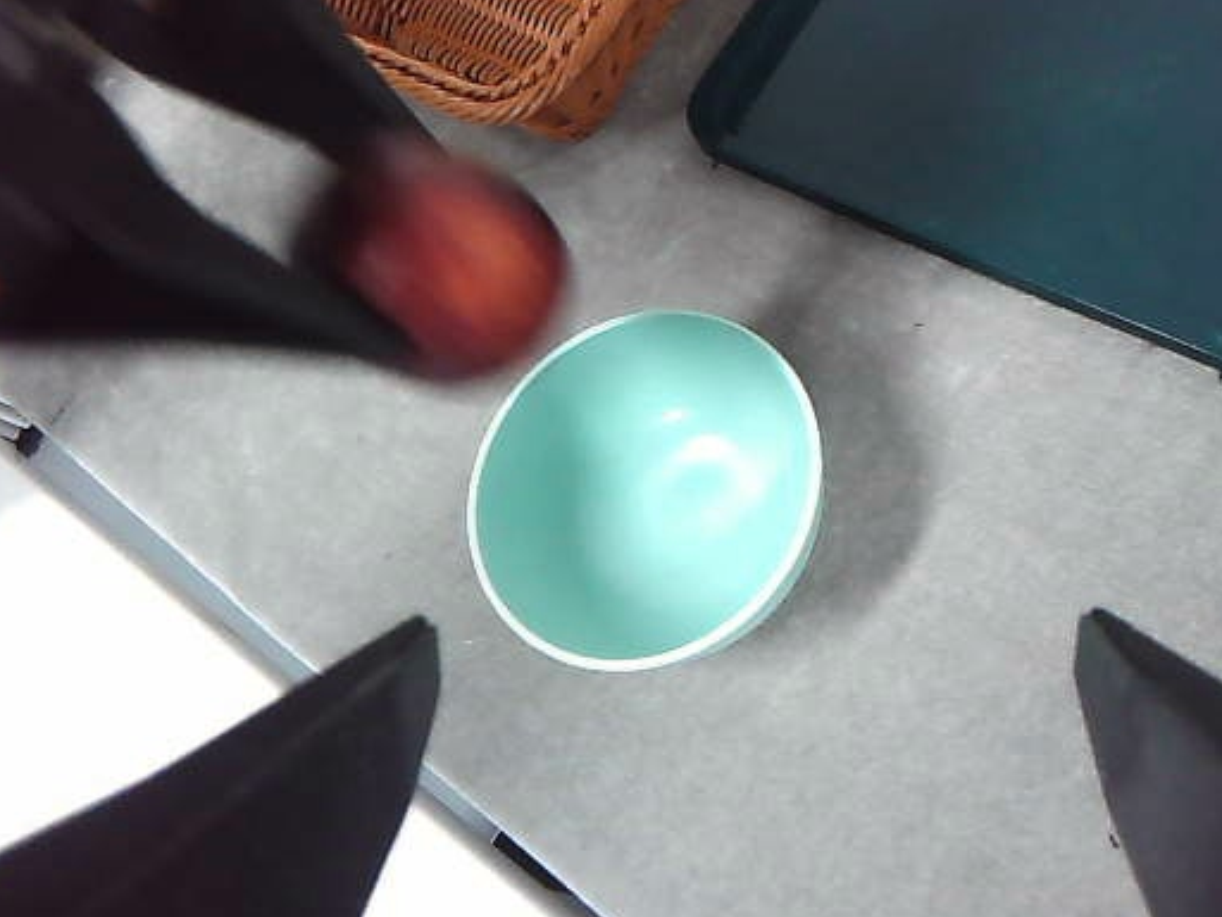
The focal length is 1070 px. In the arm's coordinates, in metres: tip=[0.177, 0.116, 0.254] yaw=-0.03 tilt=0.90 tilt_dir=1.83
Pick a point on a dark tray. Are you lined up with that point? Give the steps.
Dark tray: at (1175, 129)
Spot straight below the gripper: (1012, 838)
Offset right in the picture ≈ 0.082 m
Offset up in the picture ≈ 0.235 m
Picture right, in the arm's axes = (cos(yaw), sin(yaw)) = (cos(-0.03), sin(-0.03)) = (1.000, -0.030)
Picture up, in the arm's axes = (-sin(yaw), cos(yaw)) = (0.030, 1.000)
Move = offset right × picture right + offset up × picture up = 0.082 × (1.000, -0.030) + 0.235 × (0.030, 1.000) = (0.089, 0.233) m
New position = tip + move = (0.177, 0.116) + (0.089, 0.233) = (0.266, 0.349) m
Length of the move = √(0.089² + 0.233²) = 0.249 m
Lined up (within 0.02 m)? 0.249 ≥ 0.02, so no
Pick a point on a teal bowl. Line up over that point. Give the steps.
Teal bowl: at (646, 498)
Spot straight below the gripper: (1012, 838)
Offset right in the picture ≈ -0.120 m
Offset up in the picture ≈ 0.115 m
Picture right, in the arm's axes = (cos(yaw), sin(yaw)) = (cos(-0.03), sin(-0.03)) = (1.000, -0.030)
Picture up, in the arm's axes = (-sin(yaw), cos(yaw)) = (0.030, 1.000)
Move = offset right × picture right + offset up × picture up = -0.120 × (1.000, -0.030) + 0.115 × (0.030, 1.000) = (-0.117, 0.119) m
New position = tip + move = (0.177, 0.116) + (-0.117, 0.119) = (0.060, 0.235) m
Length of the move = √((-0.117)² + 0.119²) = 0.167 m
Lined up before moving (within 0.02 m)? 0.167 ≥ 0.02, so no
